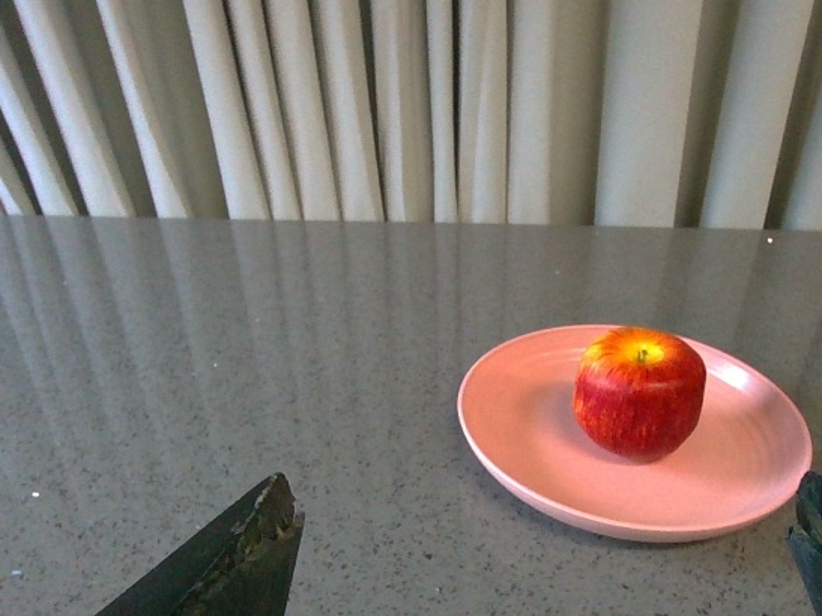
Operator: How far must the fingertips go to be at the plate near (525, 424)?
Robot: 26.7 cm.
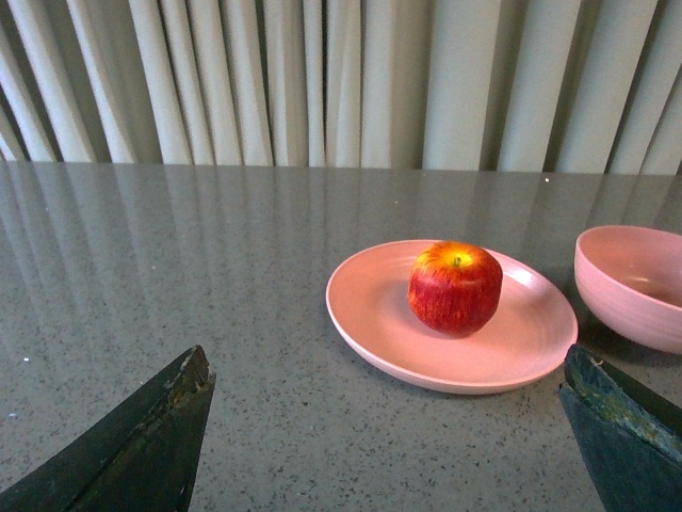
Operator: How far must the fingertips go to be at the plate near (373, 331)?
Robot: 24.2 cm.
